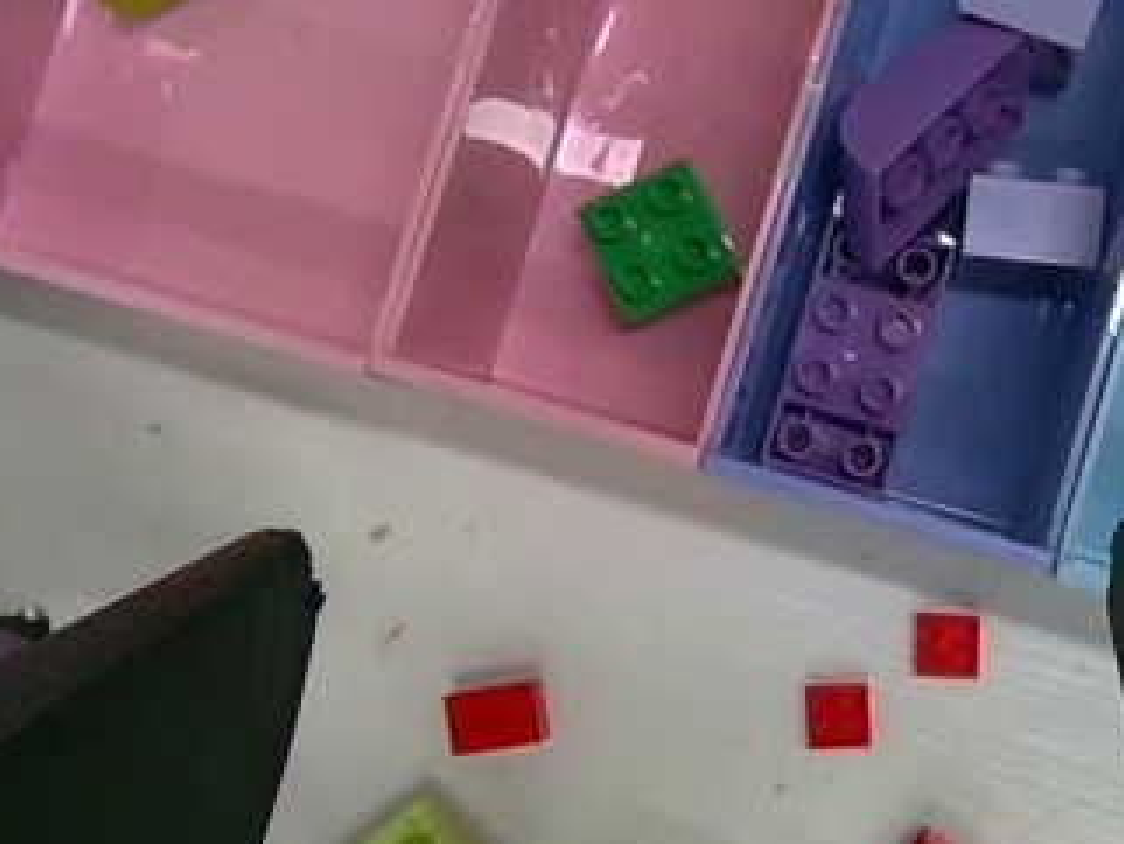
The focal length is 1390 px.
Hey, can you tell me if the green brick near column 663, row 239 is wider than 0.72 in?
A: Yes
B: No
Answer:
A
the spot where the green brick near column 663, row 239 is: what camera-relative move (left/right, up/down, forward/back) gets the purple-blue bin near column 1115, row 278 there?
A: left: 3.8 in; up: 0.5 in; forward: 2.2 in
B: right: 3.8 in; up: 0.5 in; forward: 2.2 in
Answer:
A
Which way across the photo must the wide pink bin near column 19, row 120 be dragged so that it reaches the green brick near column 663, row 239? Select right or left.
A: left
B: right
Answer:
B
In camera-relative terms, what left/right, up/down and forward/back movement carries the narrow pink bin near column 505, row 278 to the position of the green brick near column 663, row 239?
A: right: 1.6 in; up: 0.3 in; back: 0.5 in
B: left: 1.6 in; up: 0.3 in; back: 0.5 in
Answer:
A
Determine whether the narrow pink bin near column 505, row 278 is down or up from the wide pink bin near column 19, row 120 in the image.
A: down
B: up
Answer:
A
